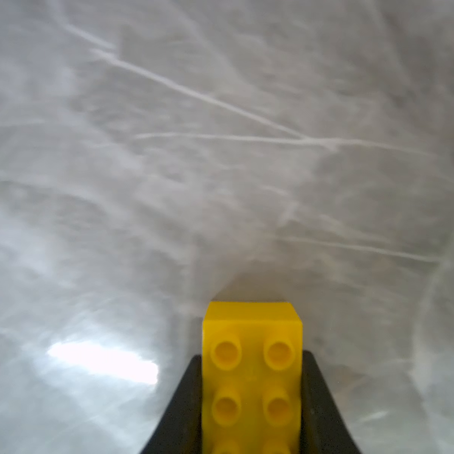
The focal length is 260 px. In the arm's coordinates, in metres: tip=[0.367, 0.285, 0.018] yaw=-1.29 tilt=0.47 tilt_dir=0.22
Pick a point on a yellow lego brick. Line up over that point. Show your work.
Yellow lego brick: at (251, 327)
Spot straight below the gripper: (238, 371)
Error right in the picture ≈ 0.004 m
Error up in the picture ≈ 0.021 m
Picture right, in the arm's axes = (cos(yaw), sin(yaw)) = (cos(-1.29), sin(-1.29)) = (0.277, -0.961)
Picture up, in the arm's axes = (-sin(yaw), cos(yaw)) = (0.961, 0.277)
Move = error right × picture right + error up × picture up = 0.004 × (0.277, -0.961) + 0.021 × (0.961, 0.277) = (0.021, 0.002) m
Goal = tip + move = (0.367, 0.285) + (0.021, 0.002) = (0.388, 0.287) m
Length of the move = √(0.021² + 0.002²) = 0.021 m
Lined up before moving (within 0.02 m)? 0.021 ≥ 0.02, so no
